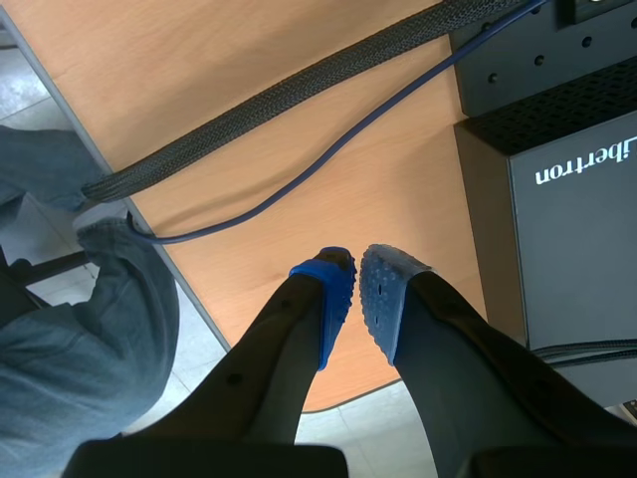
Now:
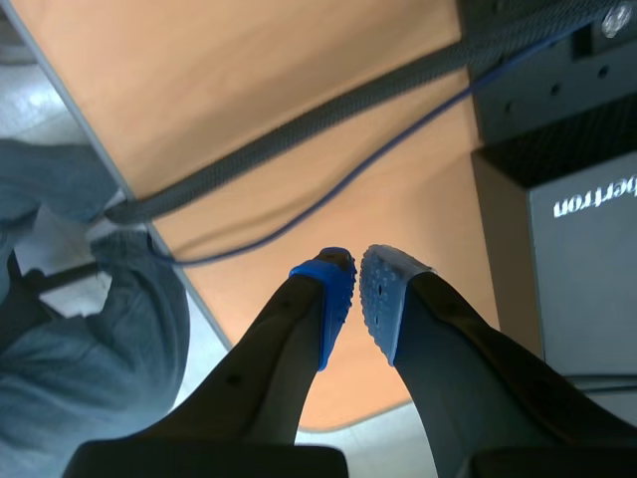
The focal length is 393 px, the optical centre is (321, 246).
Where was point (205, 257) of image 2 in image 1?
[186, 234]
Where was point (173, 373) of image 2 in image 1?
[163, 361]
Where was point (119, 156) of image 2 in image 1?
[95, 129]
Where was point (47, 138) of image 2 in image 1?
[30, 125]
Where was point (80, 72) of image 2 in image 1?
[49, 38]
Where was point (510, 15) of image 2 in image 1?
out of view
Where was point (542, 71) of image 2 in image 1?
[526, 39]
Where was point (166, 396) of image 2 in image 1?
[155, 384]
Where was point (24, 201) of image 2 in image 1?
[6, 188]
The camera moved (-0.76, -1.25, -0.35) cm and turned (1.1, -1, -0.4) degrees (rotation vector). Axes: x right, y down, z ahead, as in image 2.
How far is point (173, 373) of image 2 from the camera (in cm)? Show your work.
Same point in image 1: (163, 361)
Lens distortion: small
Corrected for the turn = (163, 361) rotated by (-1.1, 1, 0.4) degrees = (169, 367)
Disparity in y = 367 - 373 = -6 px, too small to triangulate
Depth by eye ~ 76.1 cm
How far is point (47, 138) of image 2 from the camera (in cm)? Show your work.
Same point in image 1: (30, 125)
Lens distortion: small
Corrected for the turn = (30, 125) rotated by (-1.1, 1, 0.4) degrees = (43, 133)
Disparity in y = 133 - 138 = -5 px, too small to triangulate
Depth by eye ~ 95.7 cm
